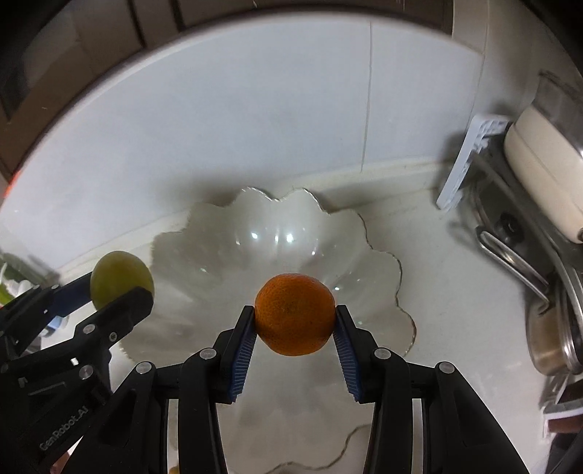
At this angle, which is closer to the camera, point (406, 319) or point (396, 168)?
point (406, 319)

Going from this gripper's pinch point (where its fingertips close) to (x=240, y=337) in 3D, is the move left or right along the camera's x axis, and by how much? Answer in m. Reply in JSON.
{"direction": "left", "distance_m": 0.024}

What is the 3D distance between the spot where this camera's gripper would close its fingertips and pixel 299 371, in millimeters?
111

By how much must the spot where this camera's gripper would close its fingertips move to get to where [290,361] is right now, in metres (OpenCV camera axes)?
(-0.006, 0.076, 0.079)

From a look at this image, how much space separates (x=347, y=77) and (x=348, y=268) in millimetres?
194

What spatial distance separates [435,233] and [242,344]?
11.77 inches

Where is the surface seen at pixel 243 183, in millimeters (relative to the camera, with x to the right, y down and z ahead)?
(-61, -79, 254)

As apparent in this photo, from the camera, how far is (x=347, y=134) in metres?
0.226

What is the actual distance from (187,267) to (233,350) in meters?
0.200

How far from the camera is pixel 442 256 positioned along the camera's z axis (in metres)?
0.255

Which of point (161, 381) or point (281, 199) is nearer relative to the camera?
point (161, 381)

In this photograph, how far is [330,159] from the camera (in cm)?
25.3

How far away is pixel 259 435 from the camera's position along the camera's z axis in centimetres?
16.8

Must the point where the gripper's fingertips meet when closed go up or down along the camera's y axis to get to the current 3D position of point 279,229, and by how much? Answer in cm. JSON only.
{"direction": "up", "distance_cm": 6.0}

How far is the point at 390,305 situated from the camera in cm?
17.9

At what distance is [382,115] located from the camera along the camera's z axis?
0.210 m

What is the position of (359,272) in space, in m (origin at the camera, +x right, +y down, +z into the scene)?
(0.063, 0.022, 0.213)

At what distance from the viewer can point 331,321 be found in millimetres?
104

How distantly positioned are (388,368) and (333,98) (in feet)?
0.745

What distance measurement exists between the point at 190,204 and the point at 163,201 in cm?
3.5

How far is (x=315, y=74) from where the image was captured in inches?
6.27

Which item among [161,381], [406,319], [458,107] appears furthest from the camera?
[458,107]

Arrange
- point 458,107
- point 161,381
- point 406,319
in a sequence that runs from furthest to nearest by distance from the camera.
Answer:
point 458,107
point 406,319
point 161,381

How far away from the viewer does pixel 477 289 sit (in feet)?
0.734

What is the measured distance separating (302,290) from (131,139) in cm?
21.5

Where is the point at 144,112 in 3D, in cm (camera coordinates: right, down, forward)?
(-13.7, -12.6, 14.2)

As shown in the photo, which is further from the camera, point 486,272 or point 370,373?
point 486,272
